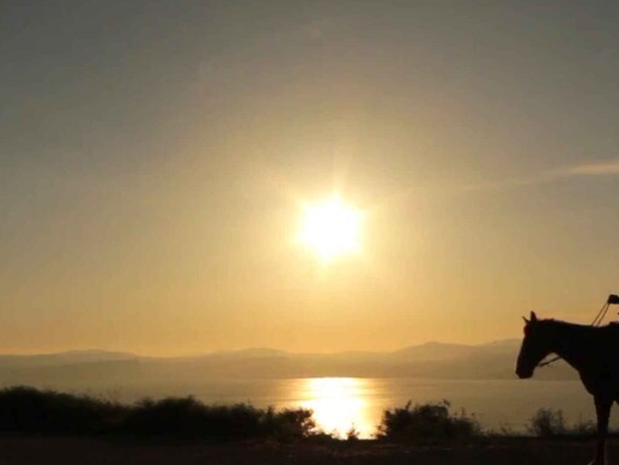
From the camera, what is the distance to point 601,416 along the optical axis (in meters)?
11.2

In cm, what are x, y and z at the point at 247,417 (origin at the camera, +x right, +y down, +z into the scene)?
(-125, 378, 1891)

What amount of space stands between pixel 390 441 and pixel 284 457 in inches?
109

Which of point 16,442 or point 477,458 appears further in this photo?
point 16,442

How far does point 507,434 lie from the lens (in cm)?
1753

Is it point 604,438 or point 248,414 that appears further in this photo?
point 248,414

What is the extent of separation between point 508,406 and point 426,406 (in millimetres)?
27818

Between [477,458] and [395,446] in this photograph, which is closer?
[477,458]

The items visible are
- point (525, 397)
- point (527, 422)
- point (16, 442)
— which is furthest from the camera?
point (525, 397)

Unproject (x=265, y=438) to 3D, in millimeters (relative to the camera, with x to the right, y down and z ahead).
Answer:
(-811, 3824, 17210)

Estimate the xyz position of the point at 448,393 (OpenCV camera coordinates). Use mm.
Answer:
(12044, 14009, 79092)

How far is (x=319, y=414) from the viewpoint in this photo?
2552cm

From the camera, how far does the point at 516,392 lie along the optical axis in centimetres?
6785

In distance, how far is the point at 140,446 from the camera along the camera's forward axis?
16410 mm

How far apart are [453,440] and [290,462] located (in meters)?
3.53

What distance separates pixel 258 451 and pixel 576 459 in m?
5.25

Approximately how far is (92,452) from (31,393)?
6798 millimetres

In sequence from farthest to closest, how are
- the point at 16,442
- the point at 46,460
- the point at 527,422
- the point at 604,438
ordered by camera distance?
the point at 527,422
the point at 16,442
the point at 46,460
the point at 604,438

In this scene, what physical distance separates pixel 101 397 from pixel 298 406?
4.81 m

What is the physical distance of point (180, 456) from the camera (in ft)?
48.3

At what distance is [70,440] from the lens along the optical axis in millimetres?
17277

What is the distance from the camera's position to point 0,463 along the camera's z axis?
13471 millimetres

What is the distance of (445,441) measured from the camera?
15664mm
